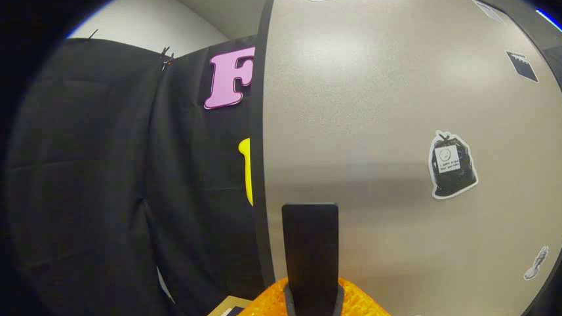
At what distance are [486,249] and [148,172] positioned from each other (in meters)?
1.060

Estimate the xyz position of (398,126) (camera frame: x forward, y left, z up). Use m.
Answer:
(0.123, -0.076, 0.026)

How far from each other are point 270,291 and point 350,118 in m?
0.134

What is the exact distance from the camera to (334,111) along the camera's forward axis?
13.5 centimetres

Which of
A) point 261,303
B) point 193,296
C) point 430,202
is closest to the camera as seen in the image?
point 261,303

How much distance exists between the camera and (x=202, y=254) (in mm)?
776

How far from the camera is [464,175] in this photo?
107mm

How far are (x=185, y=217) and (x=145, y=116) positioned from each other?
57.7cm

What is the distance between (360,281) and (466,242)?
9.5 centimetres

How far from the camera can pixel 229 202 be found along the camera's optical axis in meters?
0.776

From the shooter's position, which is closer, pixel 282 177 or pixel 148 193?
pixel 282 177

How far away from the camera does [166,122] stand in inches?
32.92

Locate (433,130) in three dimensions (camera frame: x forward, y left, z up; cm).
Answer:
(11.6, -10.3, 2.7)

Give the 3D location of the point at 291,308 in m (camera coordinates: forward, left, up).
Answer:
(0.079, -0.002, -0.084)

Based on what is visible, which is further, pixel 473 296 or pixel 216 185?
pixel 216 185

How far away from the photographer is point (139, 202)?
31.18 inches

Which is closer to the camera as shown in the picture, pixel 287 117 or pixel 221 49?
pixel 287 117

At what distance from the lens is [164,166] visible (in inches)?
32.04

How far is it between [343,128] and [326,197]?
0.172ft

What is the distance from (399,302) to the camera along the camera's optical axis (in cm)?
11.1

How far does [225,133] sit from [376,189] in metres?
0.753

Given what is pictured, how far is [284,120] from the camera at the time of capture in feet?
0.469

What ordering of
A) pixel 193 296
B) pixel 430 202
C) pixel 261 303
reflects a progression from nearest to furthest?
pixel 261 303 < pixel 430 202 < pixel 193 296
